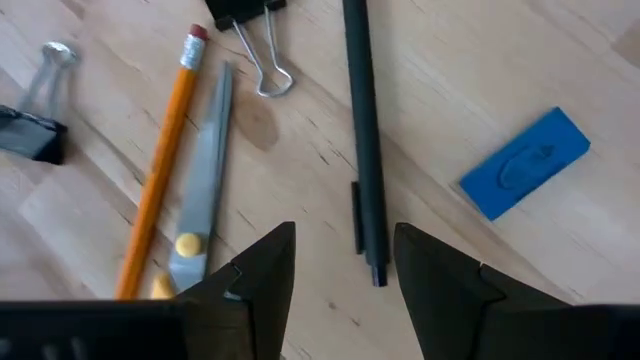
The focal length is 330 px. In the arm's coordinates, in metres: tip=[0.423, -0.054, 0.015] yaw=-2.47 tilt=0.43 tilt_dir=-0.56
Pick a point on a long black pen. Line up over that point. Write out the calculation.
Long black pen: at (370, 209)
Where the gripper would land: (355, 233)
Error right in the image ≈ 0.006 m
Error up in the image ≈ 0.009 m
Image right, in the arm's axes = (cos(yaw), sin(yaw)) = (cos(-2.47), sin(-2.47)) = (-0.783, -0.622)
Image up, in the arm's axes = (-sin(yaw), cos(yaw)) = (0.622, -0.783)
Move = error right * image right + error up * image up = 0.006 * (-0.783, -0.622) + 0.009 * (0.622, -0.783) = (0.001, -0.011) m
Target = tip + move = (0.423, -0.054) + (0.001, -0.011) = (0.424, -0.065) m
Length of the move = sqrt(0.001^2 + (-0.011)^2) = 0.011 m
Lined up before the move (within 0.02 m)? 0.011 < 0.02, so yes
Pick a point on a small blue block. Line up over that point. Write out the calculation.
Small blue block: at (552, 144)
Where the gripper would land: (355, 233)
Error right in the image ≈ 0.074 m
Error up in the image ≈ 0.034 m
Image right, in the arm's axes = (cos(yaw), sin(yaw)) = (cos(-2.47), sin(-2.47)) = (-0.783, -0.622)
Image up, in the arm's axes = (-sin(yaw), cos(yaw)) = (0.622, -0.783)
Move = error right * image right + error up * image up = 0.074 * (-0.783, -0.622) + 0.034 * (0.622, -0.783) = (-0.037, -0.073) m
Target = tip + move = (0.423, -0.054) + (-0.037, -0.073) = (0.386, -0.127) m
Length of the move = sqrt((-0.037)^2 + (-0.073)^2) = 0.082 m
Lined up before the move (within 0.02 m)? 0.082 >= 0.02, so no
